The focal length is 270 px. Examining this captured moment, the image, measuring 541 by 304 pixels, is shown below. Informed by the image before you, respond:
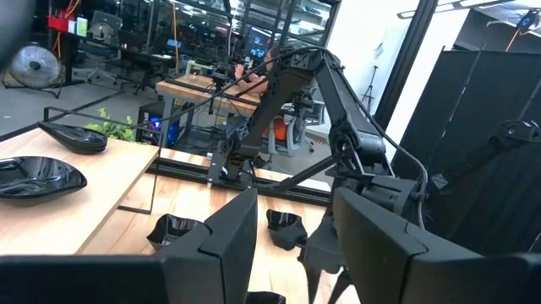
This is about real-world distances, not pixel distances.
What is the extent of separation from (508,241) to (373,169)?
2.152 m

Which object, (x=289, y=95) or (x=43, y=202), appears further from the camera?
(x=289, y=95)

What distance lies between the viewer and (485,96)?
2157mm

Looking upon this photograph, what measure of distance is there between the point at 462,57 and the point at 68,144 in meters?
3.048

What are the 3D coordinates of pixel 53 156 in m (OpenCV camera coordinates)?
(-0.318, 0.003, 0.394)

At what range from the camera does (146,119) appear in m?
2.401

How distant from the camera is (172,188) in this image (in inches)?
26.79

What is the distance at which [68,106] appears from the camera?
3030 mm

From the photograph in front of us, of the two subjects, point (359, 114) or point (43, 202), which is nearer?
point (43, 202)

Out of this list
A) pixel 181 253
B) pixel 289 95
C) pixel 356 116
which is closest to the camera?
pixel 181 253

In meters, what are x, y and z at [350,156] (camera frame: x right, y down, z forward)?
(0.107, 0.003, 0.377)

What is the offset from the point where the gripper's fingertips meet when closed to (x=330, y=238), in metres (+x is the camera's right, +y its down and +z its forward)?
(0.067, 0.093, 0.255)

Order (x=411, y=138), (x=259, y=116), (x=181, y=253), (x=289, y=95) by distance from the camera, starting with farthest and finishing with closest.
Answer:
(x=411, y=138), (x=259, y=116), (x=289, y=95), (x=181, y=253)

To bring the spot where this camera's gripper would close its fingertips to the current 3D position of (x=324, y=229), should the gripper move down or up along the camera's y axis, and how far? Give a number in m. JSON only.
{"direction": "down", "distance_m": 0.085}

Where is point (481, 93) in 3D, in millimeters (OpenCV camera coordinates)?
(1698, -499, 2200)

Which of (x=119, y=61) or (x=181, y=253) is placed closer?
(x=181, y=253)

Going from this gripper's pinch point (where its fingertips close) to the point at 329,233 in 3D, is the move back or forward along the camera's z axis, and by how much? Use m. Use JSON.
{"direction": "forward", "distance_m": 0.263}

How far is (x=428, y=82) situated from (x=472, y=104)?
671 mm

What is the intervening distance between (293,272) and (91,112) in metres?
3.347

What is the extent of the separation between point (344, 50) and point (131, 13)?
2991mm

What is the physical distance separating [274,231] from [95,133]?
38.9cm

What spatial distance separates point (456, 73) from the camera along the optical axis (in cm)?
251.1

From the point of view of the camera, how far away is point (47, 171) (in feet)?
1.034

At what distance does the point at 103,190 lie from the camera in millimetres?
354

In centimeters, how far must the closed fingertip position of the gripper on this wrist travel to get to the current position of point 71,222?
29.0

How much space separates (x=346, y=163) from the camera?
0.379 metres

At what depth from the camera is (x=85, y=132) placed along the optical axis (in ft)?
1.455
